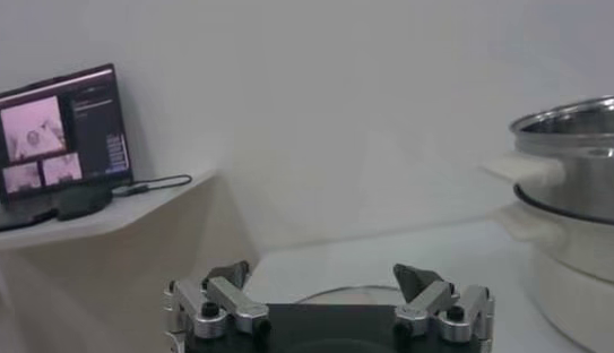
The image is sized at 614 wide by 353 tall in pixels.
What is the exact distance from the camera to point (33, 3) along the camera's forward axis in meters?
0.835

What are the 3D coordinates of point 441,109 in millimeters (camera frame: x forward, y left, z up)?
(708, -257, 128)

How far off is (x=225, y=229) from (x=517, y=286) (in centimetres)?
58.2

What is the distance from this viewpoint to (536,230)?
1.161 ft

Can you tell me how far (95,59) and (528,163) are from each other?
87.5cm

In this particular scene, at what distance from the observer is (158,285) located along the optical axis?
89.9 cm

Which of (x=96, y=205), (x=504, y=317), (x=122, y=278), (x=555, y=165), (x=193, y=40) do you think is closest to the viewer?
(x=555, y=165)

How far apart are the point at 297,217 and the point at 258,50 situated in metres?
0.357

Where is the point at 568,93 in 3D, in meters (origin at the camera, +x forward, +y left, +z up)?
(0.662, -0.471, 0.149)

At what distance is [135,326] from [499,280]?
848 mm

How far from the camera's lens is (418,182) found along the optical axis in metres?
0.741

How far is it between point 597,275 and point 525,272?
0.675 ft

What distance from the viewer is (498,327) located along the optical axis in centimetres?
43.5

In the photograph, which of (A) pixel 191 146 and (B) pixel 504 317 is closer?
(B) pixel 504 317

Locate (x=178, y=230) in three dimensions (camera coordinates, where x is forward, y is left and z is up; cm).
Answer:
(86.4, 30.0, -12.5)

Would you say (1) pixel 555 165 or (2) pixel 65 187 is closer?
(1) pixel 555 165

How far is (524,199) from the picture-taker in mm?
393

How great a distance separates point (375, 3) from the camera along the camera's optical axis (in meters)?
0.696

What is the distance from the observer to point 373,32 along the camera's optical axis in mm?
706

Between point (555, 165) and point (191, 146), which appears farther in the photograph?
point (191, 146)

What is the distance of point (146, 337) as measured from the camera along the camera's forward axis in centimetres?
93.2

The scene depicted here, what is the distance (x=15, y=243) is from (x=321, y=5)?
0.641 meters

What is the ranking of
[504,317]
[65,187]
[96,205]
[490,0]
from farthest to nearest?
[65,187], [490,0], [96,205], [504,317]
